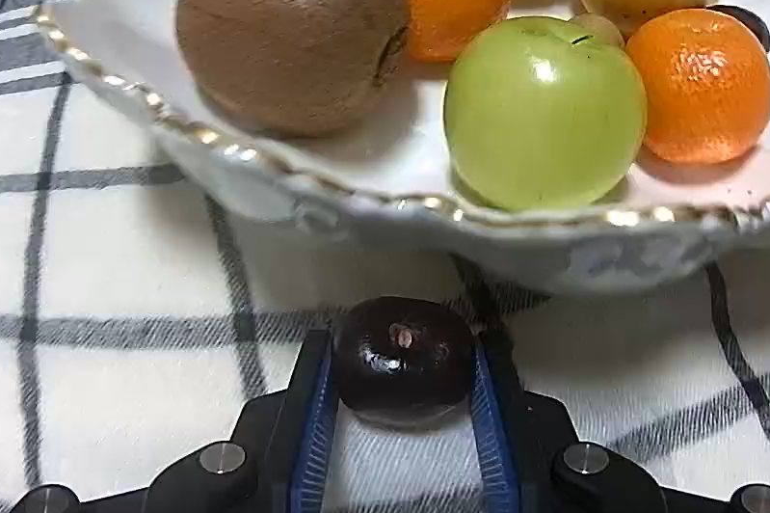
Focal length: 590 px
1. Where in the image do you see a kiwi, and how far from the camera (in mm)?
(289, 23), 127 millimetres
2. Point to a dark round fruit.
(404, 363)
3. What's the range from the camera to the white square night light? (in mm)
I can't find the white square night light in this picture.
